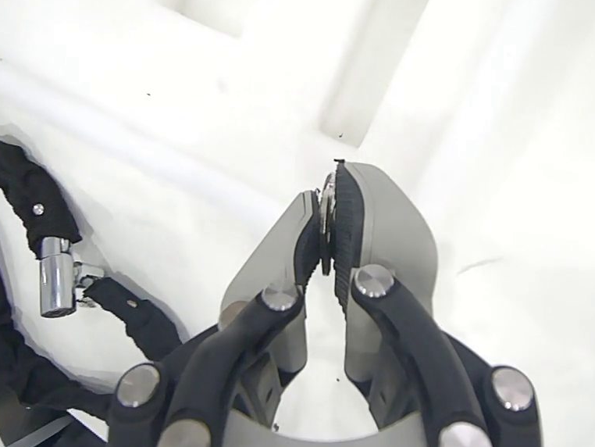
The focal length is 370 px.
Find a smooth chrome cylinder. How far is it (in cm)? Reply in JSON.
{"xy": [57, 259], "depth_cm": 22.3}
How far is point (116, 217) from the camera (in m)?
0.242
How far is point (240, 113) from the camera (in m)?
0.180
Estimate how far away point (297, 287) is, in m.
0.086
